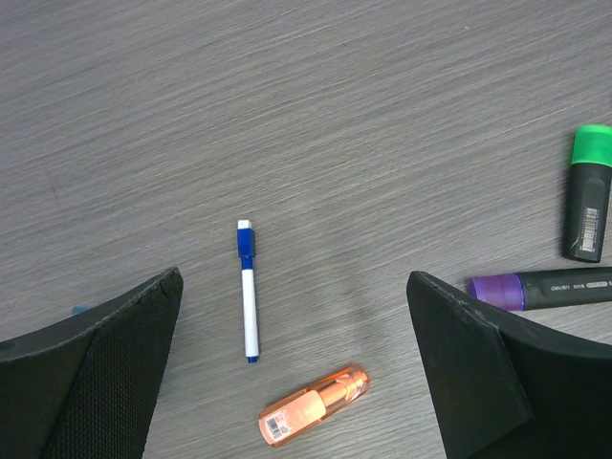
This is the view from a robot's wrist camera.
What's the along-axis gap between the gripper tips and the thin blue-capped pen at (249, 306)?
Options: 5in | 2in
=> 2in
On which side, left or right, of the fingers is the thin blue-capped pen at (249, 306)?
Options: left | right
=> left
